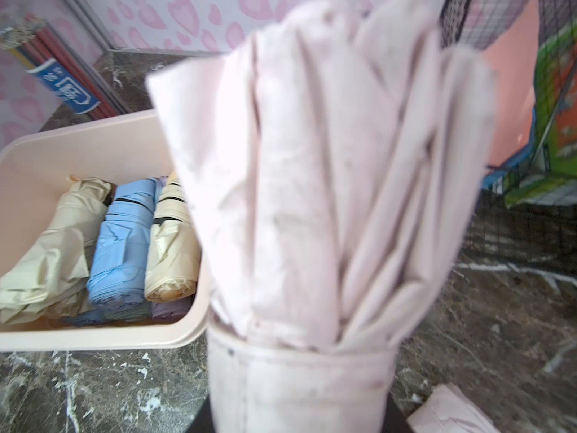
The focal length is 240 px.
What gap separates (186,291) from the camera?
0.793ft

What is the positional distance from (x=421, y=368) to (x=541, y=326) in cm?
12.7

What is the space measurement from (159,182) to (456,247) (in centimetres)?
35.1

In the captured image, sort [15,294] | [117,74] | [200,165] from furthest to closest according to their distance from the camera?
[117,74]
[15,294]
[200,165]

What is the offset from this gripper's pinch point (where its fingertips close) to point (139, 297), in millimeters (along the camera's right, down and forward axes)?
(-166, 32, 166)

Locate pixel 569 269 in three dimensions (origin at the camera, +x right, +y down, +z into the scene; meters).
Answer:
(0.299, 0.053, 0.264)

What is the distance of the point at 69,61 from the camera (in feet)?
1.070

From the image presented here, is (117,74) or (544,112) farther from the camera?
(117,74)

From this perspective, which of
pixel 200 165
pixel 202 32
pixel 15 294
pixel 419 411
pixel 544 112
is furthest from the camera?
pixel 202 32

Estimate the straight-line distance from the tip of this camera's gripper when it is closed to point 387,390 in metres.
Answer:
0.039

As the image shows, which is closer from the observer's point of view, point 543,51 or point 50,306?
point 50,306

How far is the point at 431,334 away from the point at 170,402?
276 mm

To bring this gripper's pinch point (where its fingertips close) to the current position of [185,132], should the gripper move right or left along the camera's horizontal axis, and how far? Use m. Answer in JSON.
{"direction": "left", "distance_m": 0.025}

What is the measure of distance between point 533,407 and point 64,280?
1.540ft

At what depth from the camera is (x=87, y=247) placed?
0.287m

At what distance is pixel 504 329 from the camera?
0.830ft

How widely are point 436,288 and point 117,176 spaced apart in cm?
40.1

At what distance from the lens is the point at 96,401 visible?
0.290 meters

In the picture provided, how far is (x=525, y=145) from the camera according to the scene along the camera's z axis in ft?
0.780

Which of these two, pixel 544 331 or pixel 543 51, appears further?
pixel 543 51

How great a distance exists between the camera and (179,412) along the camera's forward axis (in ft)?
0.265

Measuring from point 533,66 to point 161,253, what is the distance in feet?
1.415

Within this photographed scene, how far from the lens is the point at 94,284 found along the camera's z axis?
0.251 metres

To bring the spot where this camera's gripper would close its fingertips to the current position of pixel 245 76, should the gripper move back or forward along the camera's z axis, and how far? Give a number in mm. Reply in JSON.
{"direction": "back", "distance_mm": 42}

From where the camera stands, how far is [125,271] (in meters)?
0.254

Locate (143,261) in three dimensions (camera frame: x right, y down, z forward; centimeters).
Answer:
(-16.2, 4.7, 26.6)

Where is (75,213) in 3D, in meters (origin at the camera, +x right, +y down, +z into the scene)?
(-0.262, -0.004, 0.291)
